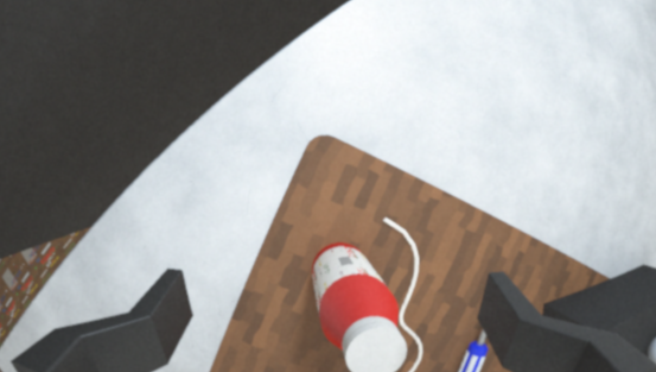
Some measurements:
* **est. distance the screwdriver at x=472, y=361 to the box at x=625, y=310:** 0.173 metres.
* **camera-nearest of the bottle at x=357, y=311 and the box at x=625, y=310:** The bottle.
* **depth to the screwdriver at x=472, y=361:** 0.296 metres.
